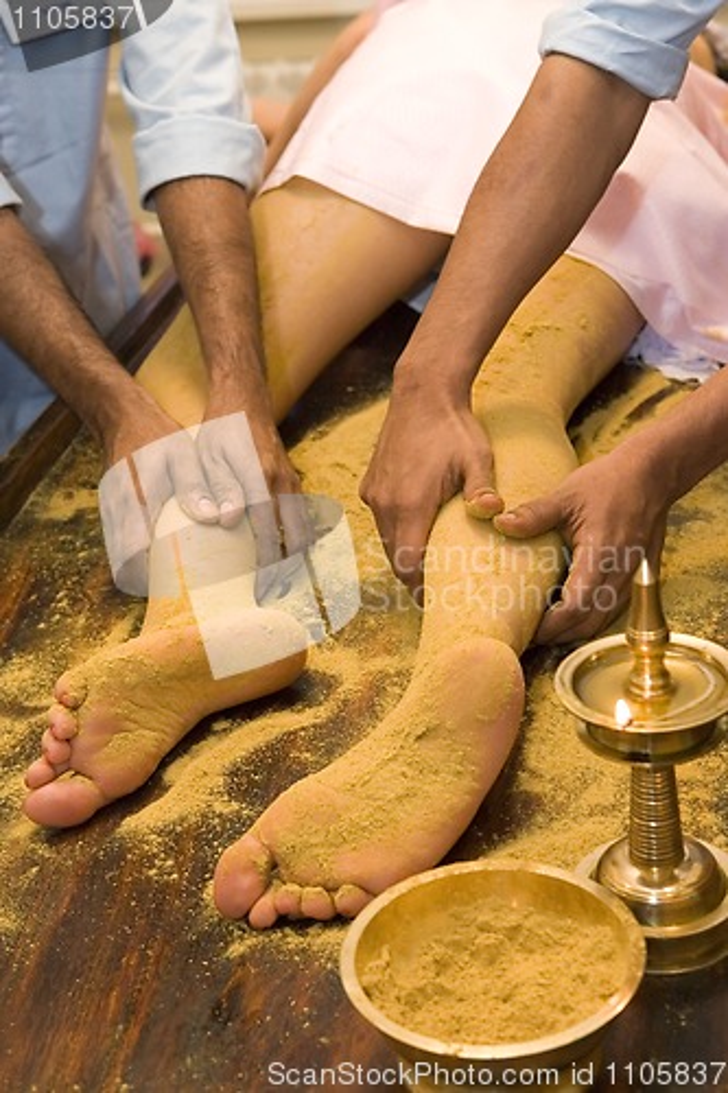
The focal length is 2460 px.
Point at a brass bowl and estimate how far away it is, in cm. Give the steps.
Pixel: (433, 921)
Edge pixels: (342, 949), (632, 995)
Apparent size = sqrt((632 - 342)^2 + (995 - 949)^2) = 294 px
Physical size ≈ 15.5 cm
Distance from the camera = focal length * physical size / apparent size = 2460 * 15.5 / 294 = 129.7 cm
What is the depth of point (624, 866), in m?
1.384
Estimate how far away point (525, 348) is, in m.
1.949
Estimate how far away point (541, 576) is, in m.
1.684
